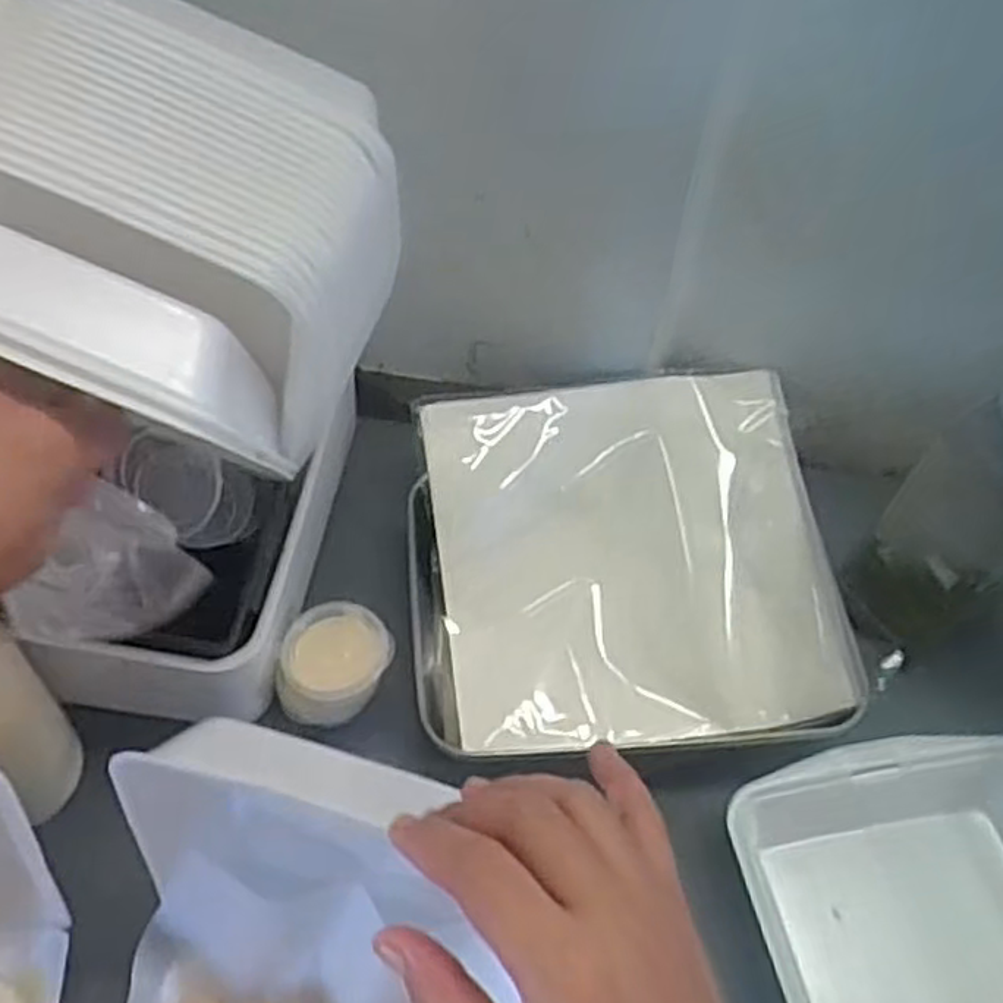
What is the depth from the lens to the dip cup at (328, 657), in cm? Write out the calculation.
Edge pixels: (335, 601), (335, 727)
Physical span across the view ≈ 7.2 cm
Span in pixels = 727 - 601 = 126 px
Focal length ≈ 970 px
Depth = focal length × physical span / span in pixels = 970 × 7.2 / 126 = 55.4 cm
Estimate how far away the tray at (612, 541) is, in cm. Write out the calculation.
Edge pixels: (410, 627), (853, 630)
Physical span across the view ≈ 27.0 cm
Span in pixels = √((853 - 410)² + (630 - 627)²) = 443 px
Depth = focal length × physical span / span in pixels = 970 × 27.0 / 443 = 59.1 cm
